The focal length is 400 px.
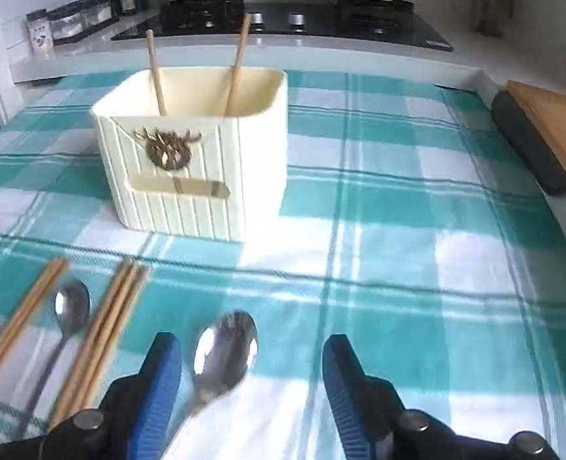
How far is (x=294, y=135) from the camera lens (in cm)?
52.7

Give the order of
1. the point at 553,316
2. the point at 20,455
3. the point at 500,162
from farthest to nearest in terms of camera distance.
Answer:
the point at 500,162 → the point at 553,316 → the point at 20,455

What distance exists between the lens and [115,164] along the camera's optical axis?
331mm

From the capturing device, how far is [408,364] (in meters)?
0.272

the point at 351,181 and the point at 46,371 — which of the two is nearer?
the point at 46,371

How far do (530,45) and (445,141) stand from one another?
23.22 inches

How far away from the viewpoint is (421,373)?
0.266m

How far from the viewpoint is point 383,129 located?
0.549 m

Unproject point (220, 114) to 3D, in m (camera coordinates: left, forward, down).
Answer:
(0.064, 0.409, -0.122)

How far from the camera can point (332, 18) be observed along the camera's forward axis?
2.917ft

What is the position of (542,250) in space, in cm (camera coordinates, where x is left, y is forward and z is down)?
(-27.4, 36.0, 2.0)

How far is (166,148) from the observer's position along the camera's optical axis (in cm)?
30.8

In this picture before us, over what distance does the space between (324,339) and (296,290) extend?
5.2cm

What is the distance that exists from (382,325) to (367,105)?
417 millimetres

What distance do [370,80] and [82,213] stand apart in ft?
1.741

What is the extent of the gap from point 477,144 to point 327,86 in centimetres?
27.4

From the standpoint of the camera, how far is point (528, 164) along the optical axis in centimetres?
44.9

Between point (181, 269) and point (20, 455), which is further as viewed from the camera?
point (181, 269)

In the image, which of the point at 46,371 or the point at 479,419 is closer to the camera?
the point at 479,419

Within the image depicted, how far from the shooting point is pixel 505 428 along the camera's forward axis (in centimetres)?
22.6

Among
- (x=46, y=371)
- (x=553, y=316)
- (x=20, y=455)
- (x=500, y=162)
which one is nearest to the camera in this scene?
(x=20, y=455)

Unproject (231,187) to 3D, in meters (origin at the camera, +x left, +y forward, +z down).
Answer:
(0.042, 0.328, -0.035)

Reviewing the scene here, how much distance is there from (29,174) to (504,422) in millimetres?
592
